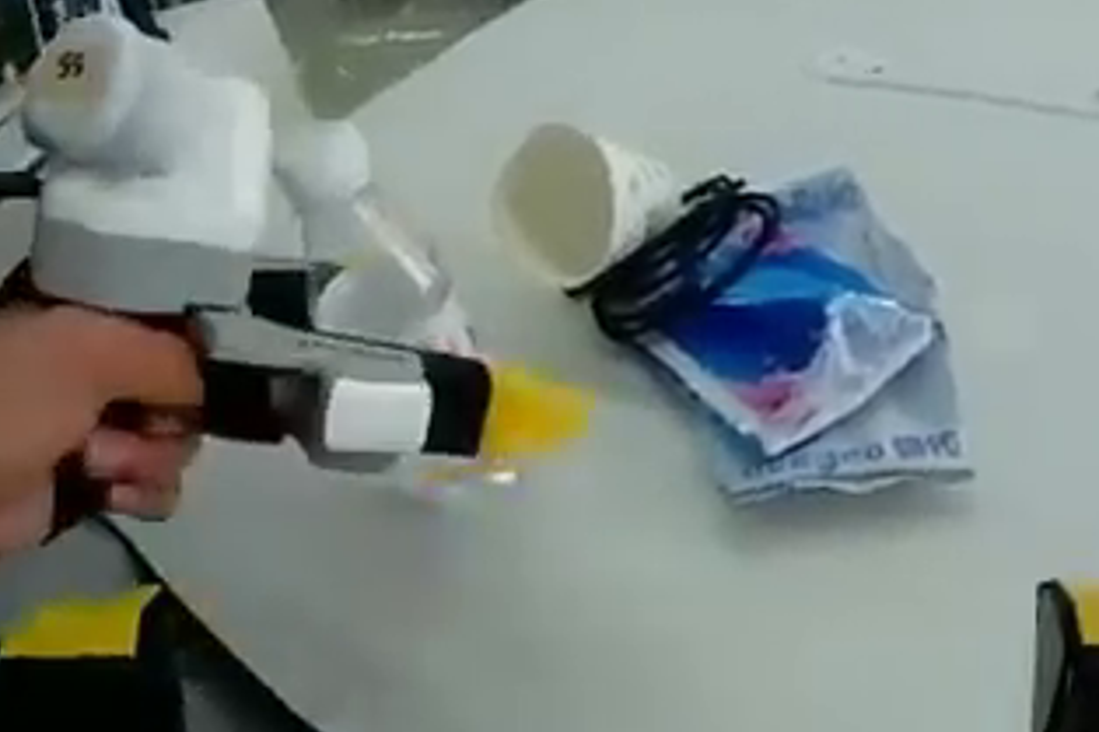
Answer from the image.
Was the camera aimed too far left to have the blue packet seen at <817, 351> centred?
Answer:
Yes.
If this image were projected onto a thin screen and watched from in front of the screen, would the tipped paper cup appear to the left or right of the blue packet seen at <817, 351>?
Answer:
Left.
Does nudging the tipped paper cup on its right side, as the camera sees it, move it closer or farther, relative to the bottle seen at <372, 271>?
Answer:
Closer.
